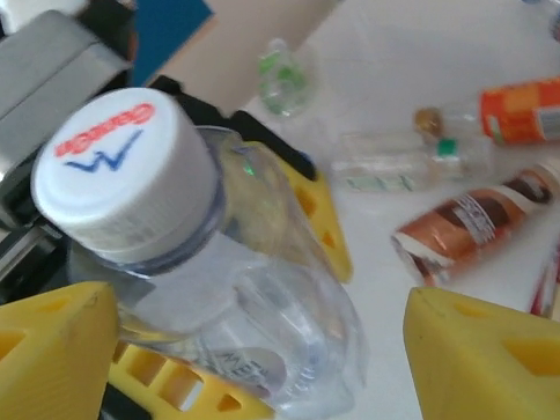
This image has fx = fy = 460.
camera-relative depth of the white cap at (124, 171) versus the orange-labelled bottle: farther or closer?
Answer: closer
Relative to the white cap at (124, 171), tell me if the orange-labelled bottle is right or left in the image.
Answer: right
